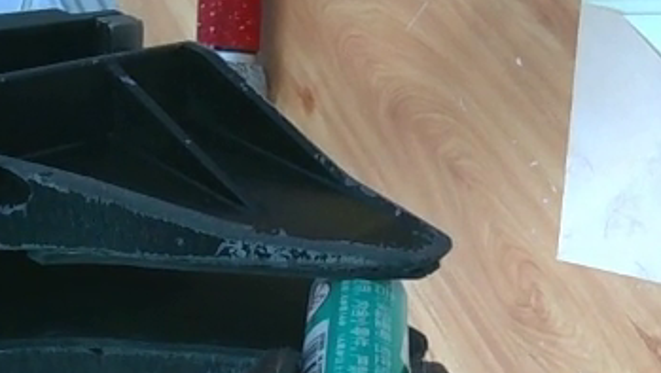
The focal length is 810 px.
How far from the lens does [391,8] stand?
444 mm

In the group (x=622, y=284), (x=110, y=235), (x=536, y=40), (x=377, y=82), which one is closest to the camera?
(x=110, y=235)

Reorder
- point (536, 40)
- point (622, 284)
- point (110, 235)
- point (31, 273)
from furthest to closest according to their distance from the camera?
point (536, 40), point (622, 284), point (31, 273), point (110, 235)

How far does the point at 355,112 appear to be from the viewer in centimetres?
47.4

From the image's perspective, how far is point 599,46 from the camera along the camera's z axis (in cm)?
34.5

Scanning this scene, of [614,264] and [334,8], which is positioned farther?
[334,8]

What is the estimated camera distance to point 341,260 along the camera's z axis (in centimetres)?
15.0

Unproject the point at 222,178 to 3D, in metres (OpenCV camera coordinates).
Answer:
(-0.021, -0.001, 0.162)

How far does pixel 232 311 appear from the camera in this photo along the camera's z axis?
168mm

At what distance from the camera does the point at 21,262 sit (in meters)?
0.171

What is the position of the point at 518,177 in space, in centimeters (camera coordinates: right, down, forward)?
(8.9, -0.4, 38.3)

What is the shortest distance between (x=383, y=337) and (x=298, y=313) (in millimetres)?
34

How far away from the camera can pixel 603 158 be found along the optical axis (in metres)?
0.346

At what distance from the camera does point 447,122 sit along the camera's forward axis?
0.417 m

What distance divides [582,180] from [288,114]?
220 millimetres

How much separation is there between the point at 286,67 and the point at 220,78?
338 millimetres

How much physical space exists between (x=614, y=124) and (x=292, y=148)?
208mm

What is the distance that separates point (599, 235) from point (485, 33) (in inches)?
4.47

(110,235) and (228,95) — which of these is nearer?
(110,235)

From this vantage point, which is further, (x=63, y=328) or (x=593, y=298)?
(x=593, y=298)

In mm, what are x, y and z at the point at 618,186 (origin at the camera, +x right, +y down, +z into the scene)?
(123, 0, 340)

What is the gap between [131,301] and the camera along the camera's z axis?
0.167 metres
